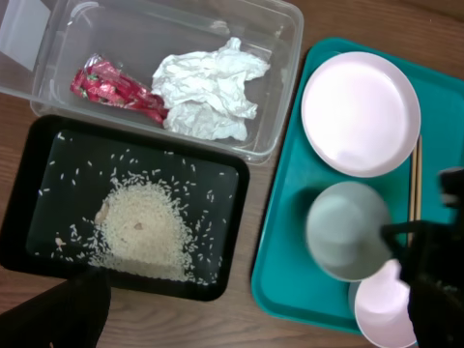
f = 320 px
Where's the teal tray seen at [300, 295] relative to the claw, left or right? right
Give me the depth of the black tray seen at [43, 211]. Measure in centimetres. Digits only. 39.9
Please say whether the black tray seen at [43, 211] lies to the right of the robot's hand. No.
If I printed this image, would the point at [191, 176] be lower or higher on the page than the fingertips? Higher.
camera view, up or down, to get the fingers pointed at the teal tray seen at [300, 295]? down
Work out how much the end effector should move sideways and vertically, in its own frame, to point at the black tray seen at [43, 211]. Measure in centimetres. left by 27.8 / down by 14.5
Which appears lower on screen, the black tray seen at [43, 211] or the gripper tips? The gripper tips.
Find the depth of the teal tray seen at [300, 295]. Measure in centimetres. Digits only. 45.0
